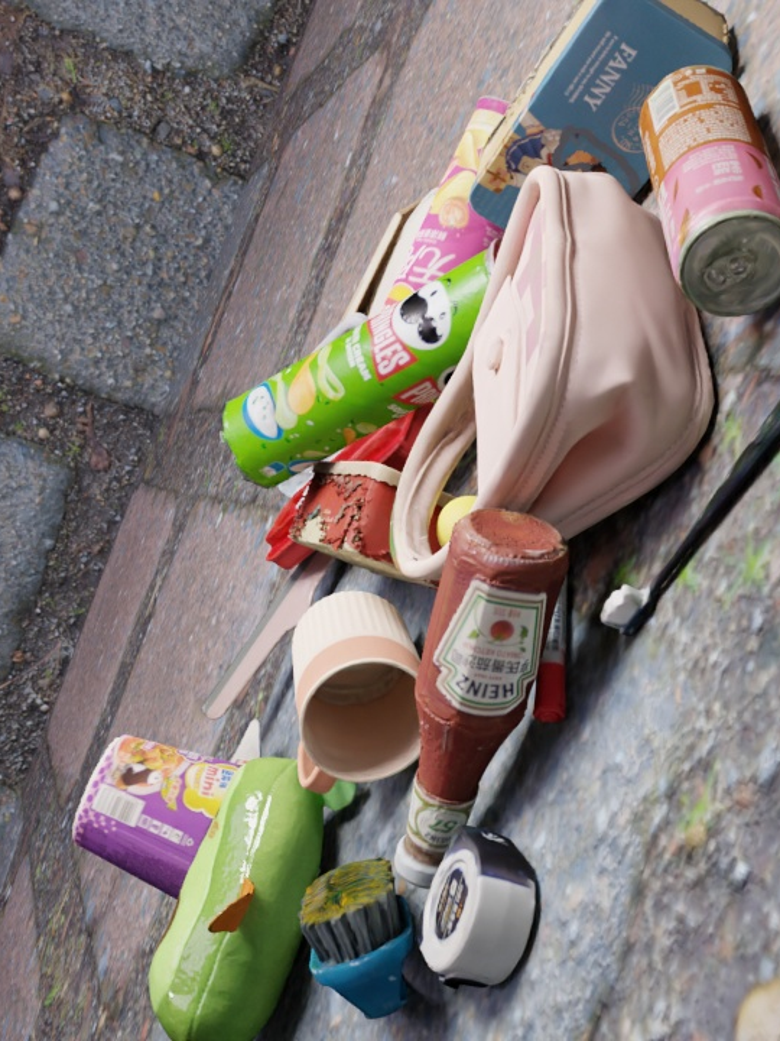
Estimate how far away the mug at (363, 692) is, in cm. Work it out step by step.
Edges: (352, 590), (362, 783)
True span parallel to the image plane: about 12.2 cm
Span in the image = sqrt((362 - 352)^2 + (783 - 590)^2) = 193 px
Focal length: about 1330 px
Distance from the camera = focal length * true span / span in the image = 1330 * 12.2 / 193 = 84.1 cm
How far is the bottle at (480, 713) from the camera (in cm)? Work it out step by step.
Edges: (519, 511), (428, 888)
True span parallel to the image plane: about 19.4 cm
Span in the image = sqrt((519 - 428)^2 + (888 - 511)^2) = 388 px
Distance from the camera = focal length * true span / span in the image = 1330 * 19.4 / 388 = 66.5 cm
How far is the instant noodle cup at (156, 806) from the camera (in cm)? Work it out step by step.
Edges: (235, 760), (169, 897)
True span parallel to the image plane: about 10.9 cm
Span in the image = sqrt((235 - 169)^2 + (897 - 760)^2) = 152 px
Distance from the camera = focal length * true span / span in the image = 1330 * 10.9 / 152 = 95.4 cm
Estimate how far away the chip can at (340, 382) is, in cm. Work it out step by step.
Edges: (221, 436), (488, 284)
True span parallel to the image plane: about 20.4 cm
Span in the image = sqrt((488 - 221)^2 + (436 - 284)^2) = 307 px
Distance from the camera = focal length * true span / span in the image = 1330 * 20.4 / 307 = 88.4 cm
